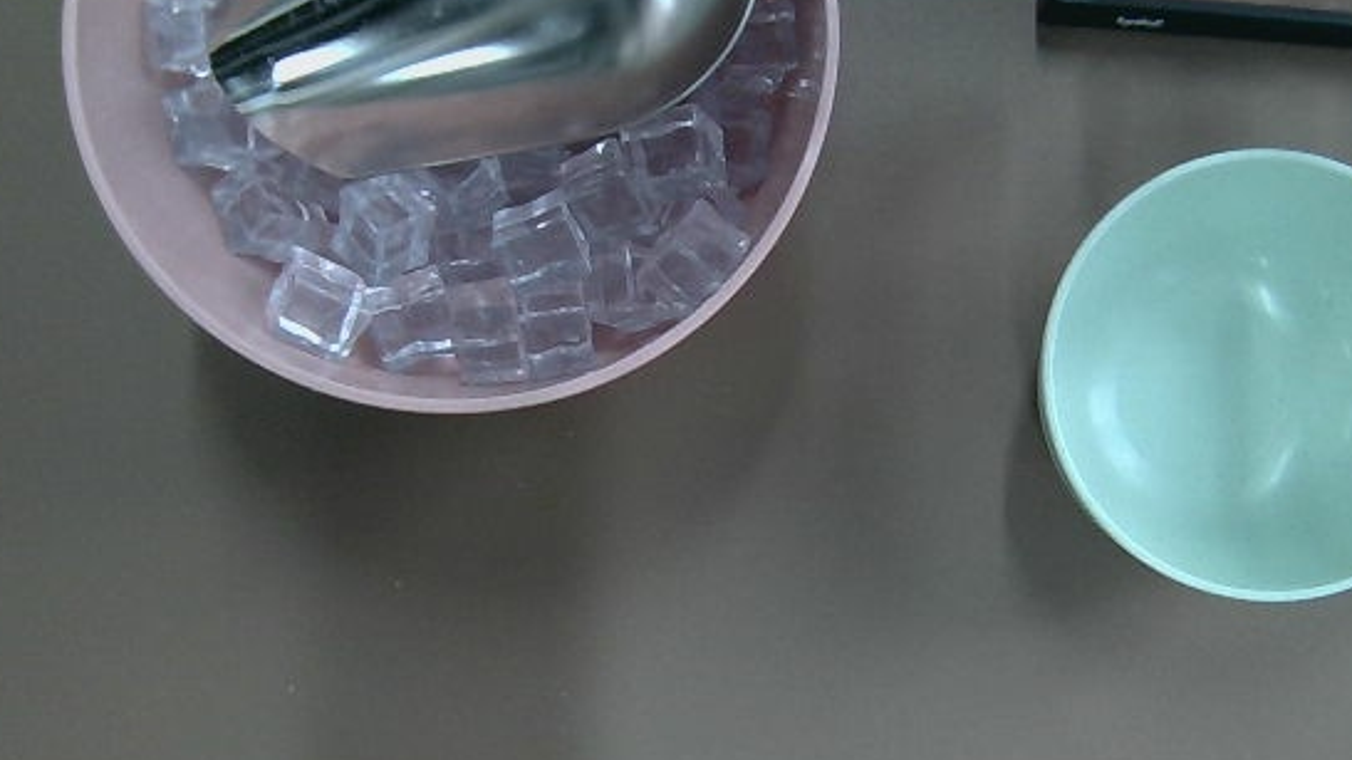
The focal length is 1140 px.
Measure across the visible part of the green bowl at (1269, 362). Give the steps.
Actual size ≈ 13.4 cm
Edges: (1265, 152), (1265, 600)
Size in pixels = 600 − 152 = 448 px
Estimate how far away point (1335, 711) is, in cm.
39.1
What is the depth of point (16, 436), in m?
0.378
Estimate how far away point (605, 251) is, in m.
0.330
